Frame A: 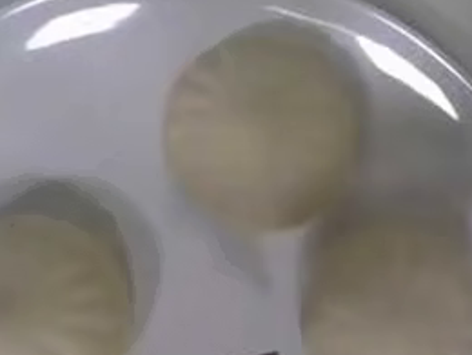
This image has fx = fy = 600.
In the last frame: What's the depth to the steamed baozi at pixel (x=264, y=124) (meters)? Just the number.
0.24
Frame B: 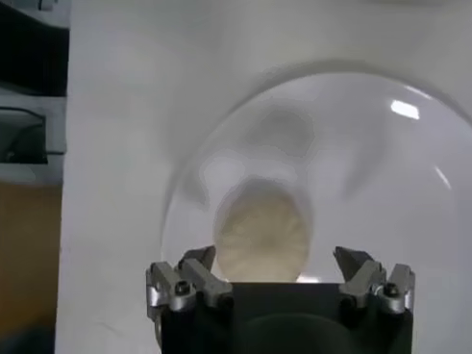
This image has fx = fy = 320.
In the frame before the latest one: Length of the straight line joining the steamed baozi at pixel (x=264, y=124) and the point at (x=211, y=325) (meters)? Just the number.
0.09
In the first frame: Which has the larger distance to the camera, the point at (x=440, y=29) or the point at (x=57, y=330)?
point at (x=440, y=29)
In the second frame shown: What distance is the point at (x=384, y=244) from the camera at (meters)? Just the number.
0.28
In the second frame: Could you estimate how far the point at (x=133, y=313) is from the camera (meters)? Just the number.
0.29
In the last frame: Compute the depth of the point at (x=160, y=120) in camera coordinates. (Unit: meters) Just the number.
0.30
